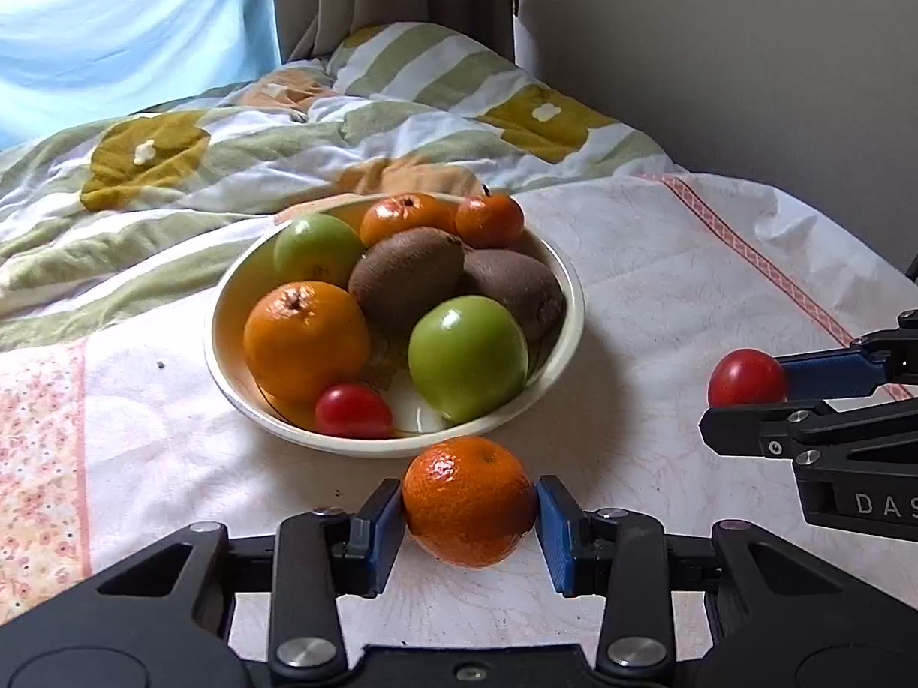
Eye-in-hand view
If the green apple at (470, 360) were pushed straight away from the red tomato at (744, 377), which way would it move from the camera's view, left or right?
left
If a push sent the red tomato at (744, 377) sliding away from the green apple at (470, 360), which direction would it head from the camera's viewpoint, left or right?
right
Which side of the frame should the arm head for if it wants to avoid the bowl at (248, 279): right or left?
right
